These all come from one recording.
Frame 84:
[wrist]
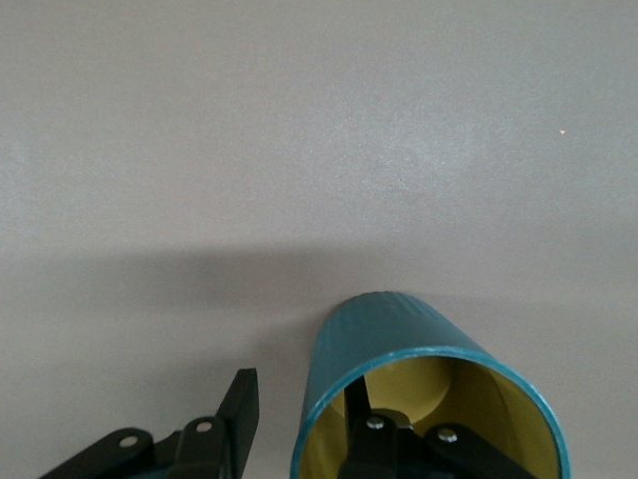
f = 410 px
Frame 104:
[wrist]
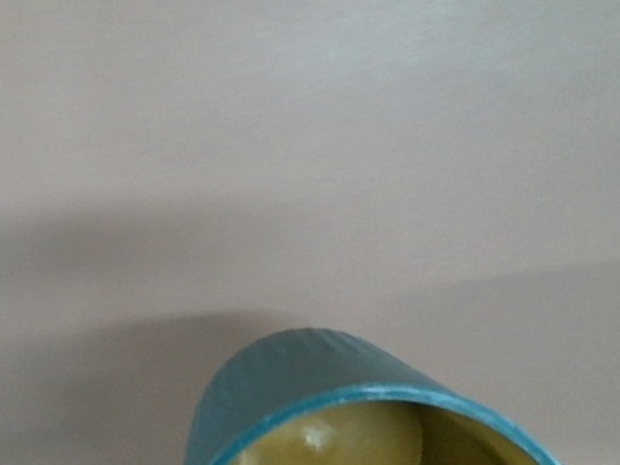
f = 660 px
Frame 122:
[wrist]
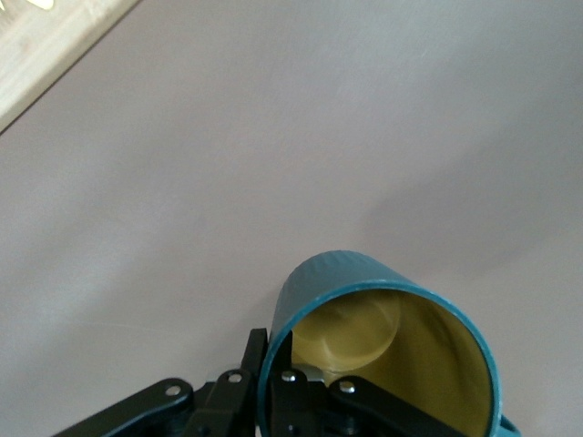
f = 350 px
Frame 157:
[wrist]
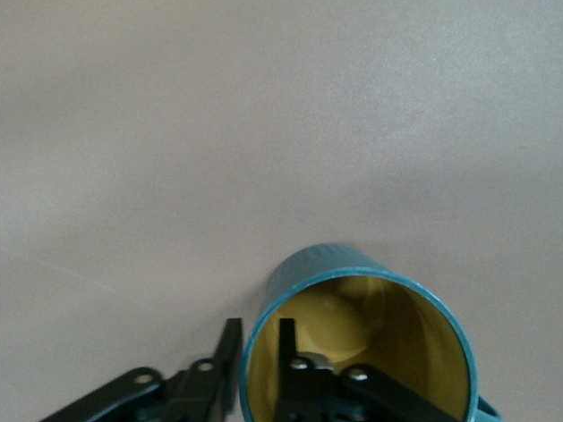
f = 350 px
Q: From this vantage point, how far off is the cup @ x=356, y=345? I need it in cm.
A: 20.1
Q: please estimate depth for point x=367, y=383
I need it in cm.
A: 10.4
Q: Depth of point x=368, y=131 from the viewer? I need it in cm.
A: 20.8
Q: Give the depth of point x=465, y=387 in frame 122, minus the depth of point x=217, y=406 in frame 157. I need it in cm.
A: 3.5
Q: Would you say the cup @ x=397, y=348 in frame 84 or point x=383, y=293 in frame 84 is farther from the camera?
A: point x=383, y=293 in frame 84
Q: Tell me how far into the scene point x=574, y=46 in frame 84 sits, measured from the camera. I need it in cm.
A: 19.2
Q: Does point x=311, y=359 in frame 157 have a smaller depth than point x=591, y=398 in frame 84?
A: yep
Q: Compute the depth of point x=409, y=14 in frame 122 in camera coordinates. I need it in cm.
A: 28.0
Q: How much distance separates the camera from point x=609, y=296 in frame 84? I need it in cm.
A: 19.9
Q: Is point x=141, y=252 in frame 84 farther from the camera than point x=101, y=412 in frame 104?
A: nope
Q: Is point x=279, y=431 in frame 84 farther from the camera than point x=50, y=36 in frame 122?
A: nope
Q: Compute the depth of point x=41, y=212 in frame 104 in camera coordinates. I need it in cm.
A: 26.8
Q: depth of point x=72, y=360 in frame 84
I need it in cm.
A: 21.0
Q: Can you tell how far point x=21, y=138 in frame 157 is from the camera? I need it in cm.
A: 21.7
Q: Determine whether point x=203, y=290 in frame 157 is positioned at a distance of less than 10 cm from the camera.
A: nope
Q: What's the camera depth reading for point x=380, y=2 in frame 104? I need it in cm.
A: 27.2
